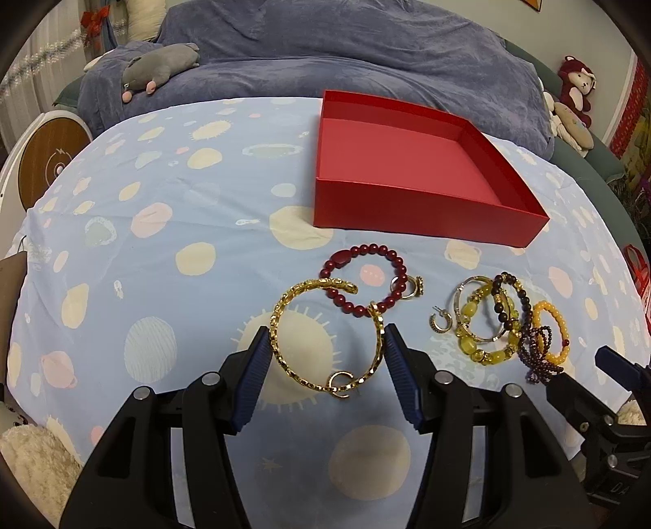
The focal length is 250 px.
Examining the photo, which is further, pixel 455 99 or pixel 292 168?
pixel 455 99

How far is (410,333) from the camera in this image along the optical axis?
15.9cm

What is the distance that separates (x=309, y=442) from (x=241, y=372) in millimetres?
74

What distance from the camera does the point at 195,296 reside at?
0.161 meters

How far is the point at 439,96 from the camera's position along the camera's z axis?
0.737 metres

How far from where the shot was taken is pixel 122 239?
18.3 centimetres

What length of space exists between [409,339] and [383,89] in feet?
2.891

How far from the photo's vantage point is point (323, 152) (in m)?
0.275

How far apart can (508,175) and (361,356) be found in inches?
11.20

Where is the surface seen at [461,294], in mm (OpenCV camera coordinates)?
(109, 24, 179)

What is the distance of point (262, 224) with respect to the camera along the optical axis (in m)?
0.203

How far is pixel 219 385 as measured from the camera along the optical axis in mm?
70

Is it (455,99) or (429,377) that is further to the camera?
(455,99)

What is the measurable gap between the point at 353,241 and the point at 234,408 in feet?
0.517

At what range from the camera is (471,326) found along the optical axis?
0.164 meters

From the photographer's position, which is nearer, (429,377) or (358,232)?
(429,377)

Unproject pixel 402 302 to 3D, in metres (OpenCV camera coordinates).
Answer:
(0.055, 0.027, 0.172)

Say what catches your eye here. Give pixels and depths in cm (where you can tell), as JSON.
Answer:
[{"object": "planet-print cloth", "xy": [162, 243], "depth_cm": 18.4}, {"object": "gold chain bangle", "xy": [325, 337]}, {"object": "dark red bead bracelet", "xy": [364, 281]}]
